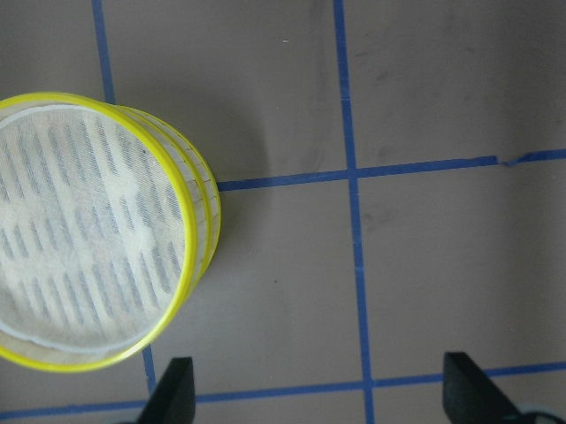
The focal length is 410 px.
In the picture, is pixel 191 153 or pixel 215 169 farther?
pixel 215 169

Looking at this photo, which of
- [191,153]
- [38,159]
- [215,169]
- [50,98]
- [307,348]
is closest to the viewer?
[50,98]

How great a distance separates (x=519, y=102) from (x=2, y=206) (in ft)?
1.627

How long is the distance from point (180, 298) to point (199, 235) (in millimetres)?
52

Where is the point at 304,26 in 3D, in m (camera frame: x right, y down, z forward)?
(0.020, -0.184, 0.407)

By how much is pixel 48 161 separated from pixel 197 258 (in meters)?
0.151

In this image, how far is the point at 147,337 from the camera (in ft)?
1.054

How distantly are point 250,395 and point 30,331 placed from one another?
0.782 ft

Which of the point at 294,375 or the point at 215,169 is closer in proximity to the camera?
the point at 215,169

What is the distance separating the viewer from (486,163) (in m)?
0.426

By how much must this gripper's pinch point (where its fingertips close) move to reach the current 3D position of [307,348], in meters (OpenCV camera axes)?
(0.013, 0.094, 0.297)

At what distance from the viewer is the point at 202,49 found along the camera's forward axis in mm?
411

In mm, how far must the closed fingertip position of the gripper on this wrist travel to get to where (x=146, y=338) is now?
205

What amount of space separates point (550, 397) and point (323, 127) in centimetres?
40.1

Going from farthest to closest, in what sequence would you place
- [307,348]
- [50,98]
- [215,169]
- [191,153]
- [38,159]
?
1. [307,348]
2. [215,169]
3. [191,153]
4. [38,159]
5. [50,98]

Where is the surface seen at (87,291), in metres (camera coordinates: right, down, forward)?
(-0.172, 0.070, 0.358)

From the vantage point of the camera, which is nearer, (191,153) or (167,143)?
(167,143)

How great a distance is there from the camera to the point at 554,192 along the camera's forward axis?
43.1 cm

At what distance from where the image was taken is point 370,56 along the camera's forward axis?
1.348 feet

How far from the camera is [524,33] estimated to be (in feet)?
1.335

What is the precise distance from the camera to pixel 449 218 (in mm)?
435

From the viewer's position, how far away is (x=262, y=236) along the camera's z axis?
1.441ft

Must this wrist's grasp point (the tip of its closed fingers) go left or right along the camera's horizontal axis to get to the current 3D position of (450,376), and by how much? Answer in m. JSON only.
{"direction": "right", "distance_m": 0.044}

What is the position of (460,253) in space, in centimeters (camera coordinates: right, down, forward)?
(18.8, 4.5, 44.1)

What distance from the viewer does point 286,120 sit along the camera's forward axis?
0.421 metres

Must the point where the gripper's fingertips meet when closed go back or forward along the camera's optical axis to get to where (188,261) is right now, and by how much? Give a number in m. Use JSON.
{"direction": "forward", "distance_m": 0.156}

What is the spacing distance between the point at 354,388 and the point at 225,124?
0.323 meters
